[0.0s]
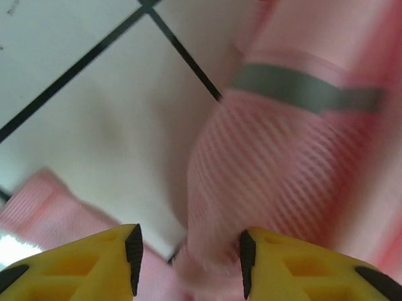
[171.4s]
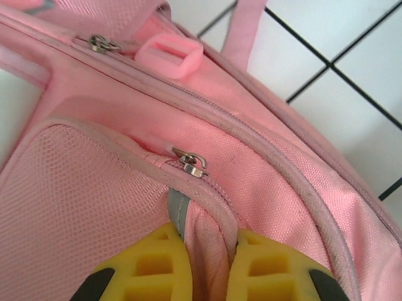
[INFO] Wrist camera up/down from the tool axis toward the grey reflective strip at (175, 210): up
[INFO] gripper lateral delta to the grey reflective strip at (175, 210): 0.9 cm left
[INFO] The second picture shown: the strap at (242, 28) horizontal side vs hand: right
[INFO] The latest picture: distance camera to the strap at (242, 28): 22.2 cm
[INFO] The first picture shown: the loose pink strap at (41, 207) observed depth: 11.3 cm
